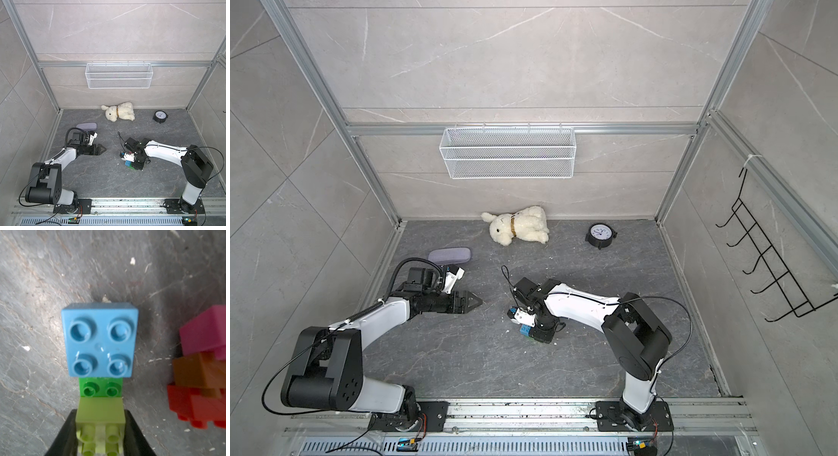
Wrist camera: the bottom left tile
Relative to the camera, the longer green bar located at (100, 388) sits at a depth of 0.090 m.
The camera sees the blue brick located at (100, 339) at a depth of 0.056 m.
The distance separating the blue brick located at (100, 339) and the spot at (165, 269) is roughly 0.062 m.
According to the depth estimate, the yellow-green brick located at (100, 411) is 0.083 m from the camera.
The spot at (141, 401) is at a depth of 0.125 m.
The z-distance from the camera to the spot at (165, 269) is 0.082 m.
